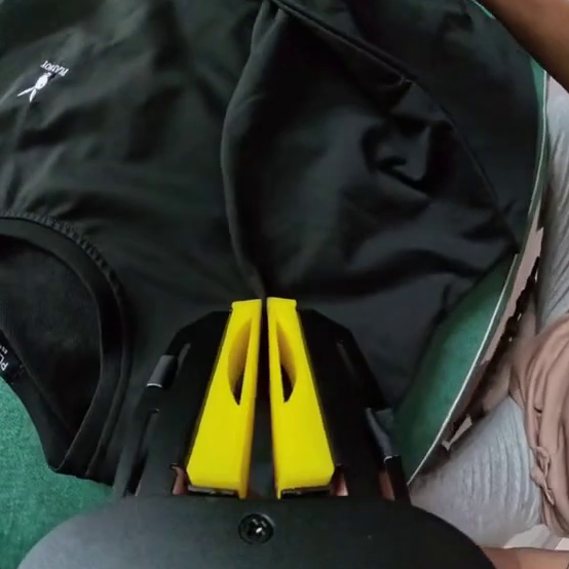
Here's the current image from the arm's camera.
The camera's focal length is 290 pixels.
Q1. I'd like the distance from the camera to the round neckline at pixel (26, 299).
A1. 6.0 inches.

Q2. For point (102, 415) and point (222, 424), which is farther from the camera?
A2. Point (102, 415).

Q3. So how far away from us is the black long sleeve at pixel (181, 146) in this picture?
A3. 7.3 inches.

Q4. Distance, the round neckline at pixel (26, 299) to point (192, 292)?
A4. 4.9 inches.

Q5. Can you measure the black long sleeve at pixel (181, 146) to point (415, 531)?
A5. 9.0 inches.

